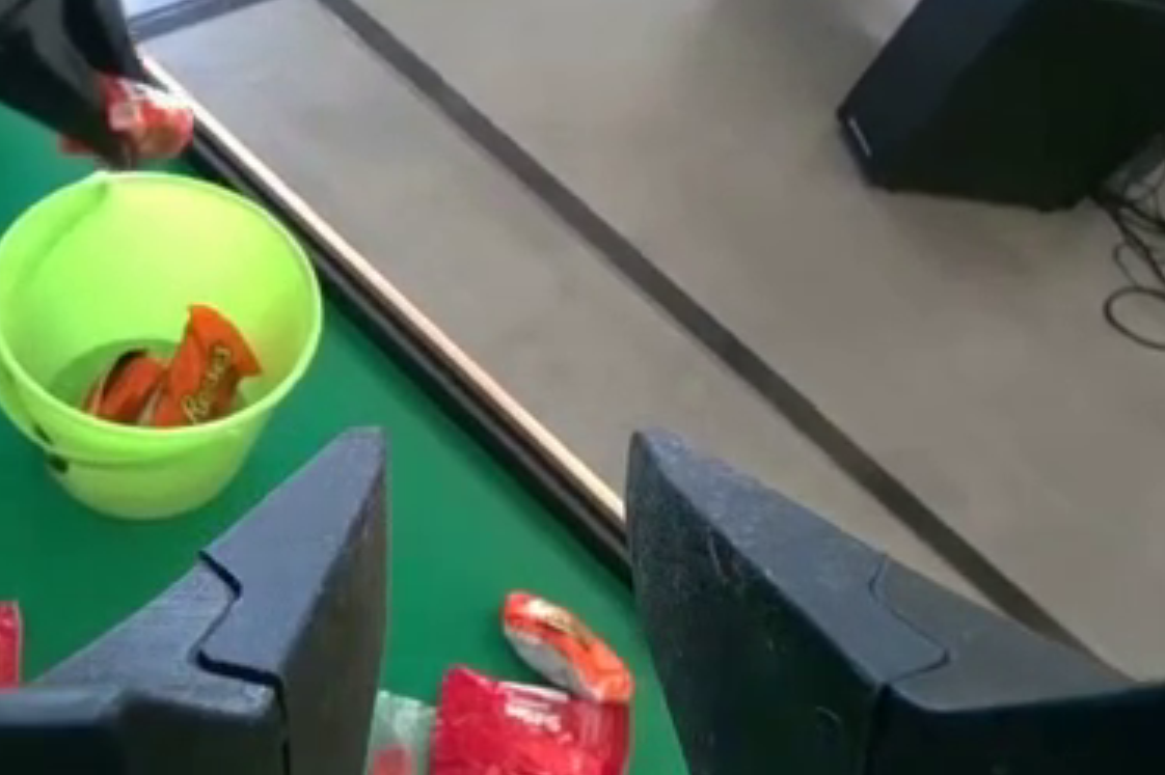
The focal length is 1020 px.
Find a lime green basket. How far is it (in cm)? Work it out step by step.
Pixel: (141, 244)
Edges: (47, 460), (229, 192)
Apparent span = √((229 - 47)² + (460 - 192)²) = 324 px
Physical span ≈ 15.4 cm
Depth = focal length · physical span / apparent span = 1020 · 15.4 / 324 = 48.5 cm
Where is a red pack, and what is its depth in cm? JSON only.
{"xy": [527, 751], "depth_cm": 47.9}
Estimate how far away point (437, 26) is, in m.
2.276
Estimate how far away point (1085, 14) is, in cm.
197.0
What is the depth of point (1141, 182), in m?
2.636
